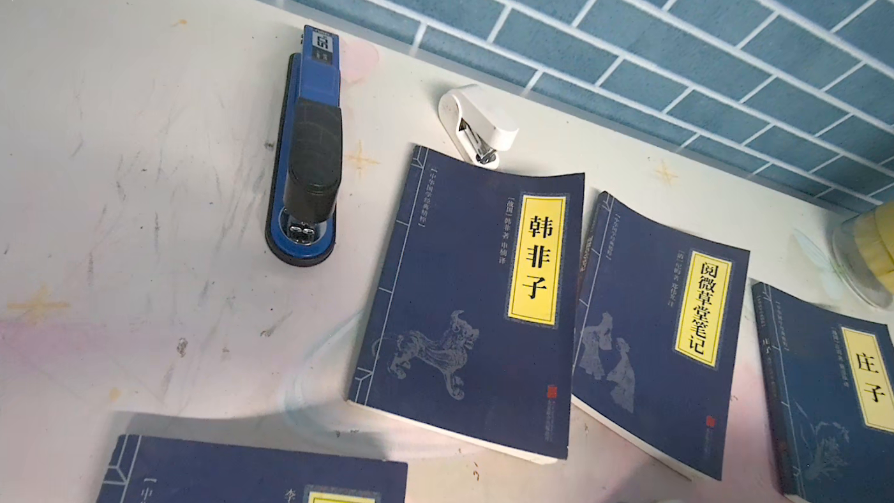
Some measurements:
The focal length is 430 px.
If the small white staple remover seen at 480,126 and the cover seen at 463,366 were placed side by side, the bigger would be the cover.
Width-wise, the small white staple remover seen at 480,126 comes in at 4.1 cm.
The object referred to as the yellow label seen at 540,230 is roughly 8.7 cm long.
